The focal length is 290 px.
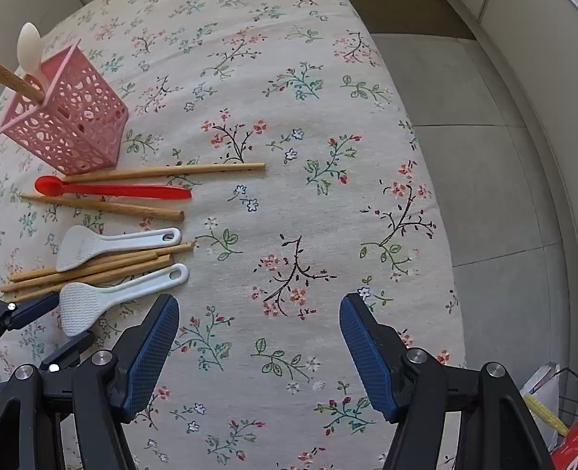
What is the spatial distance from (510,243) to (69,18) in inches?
39.37

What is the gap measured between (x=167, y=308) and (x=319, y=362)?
11.7 centimetres

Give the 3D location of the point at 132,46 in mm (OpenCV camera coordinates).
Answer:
(-194, -240, 273)

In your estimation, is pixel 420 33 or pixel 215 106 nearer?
pixel 215 106

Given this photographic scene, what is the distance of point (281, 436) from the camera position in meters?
0.170

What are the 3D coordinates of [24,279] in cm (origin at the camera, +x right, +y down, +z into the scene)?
(-27.7, 5.2, 21.0)

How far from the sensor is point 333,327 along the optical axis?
184 mm

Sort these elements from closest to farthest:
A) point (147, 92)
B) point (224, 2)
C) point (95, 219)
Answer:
1. point (95, 219)
2. point (147, 92)
3. point (224, 2)

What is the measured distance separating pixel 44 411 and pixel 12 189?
358 millimetres

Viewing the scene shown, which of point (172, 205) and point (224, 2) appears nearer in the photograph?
point (172, 205)

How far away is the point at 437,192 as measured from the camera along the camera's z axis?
1.707 feet

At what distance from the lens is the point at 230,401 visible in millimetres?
179

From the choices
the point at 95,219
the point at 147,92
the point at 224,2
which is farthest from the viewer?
the point at 224,2

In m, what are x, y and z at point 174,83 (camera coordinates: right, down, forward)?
(-0.111, -0.150, 0.245)

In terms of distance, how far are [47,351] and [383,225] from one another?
1.062ft

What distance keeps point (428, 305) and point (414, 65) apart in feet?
2.163

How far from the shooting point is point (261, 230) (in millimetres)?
202

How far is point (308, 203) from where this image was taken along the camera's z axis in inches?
7.98

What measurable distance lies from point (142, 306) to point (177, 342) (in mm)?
40

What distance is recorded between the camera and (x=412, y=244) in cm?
18.9

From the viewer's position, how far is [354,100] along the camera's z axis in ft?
0.707

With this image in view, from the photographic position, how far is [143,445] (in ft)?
0.567

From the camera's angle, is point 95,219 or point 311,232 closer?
point 311,232
